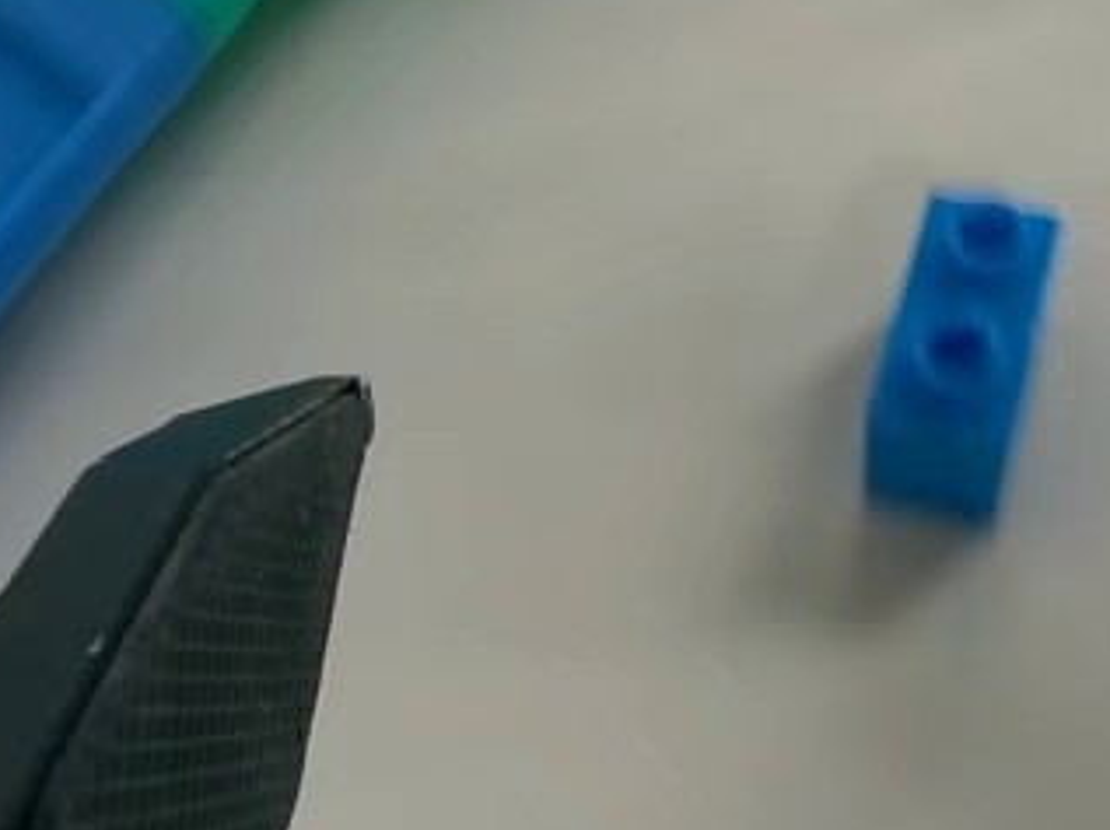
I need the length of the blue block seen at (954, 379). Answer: 3.7 cm
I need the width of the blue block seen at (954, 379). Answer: 1.6 cm
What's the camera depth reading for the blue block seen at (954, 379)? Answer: 15.1 cm
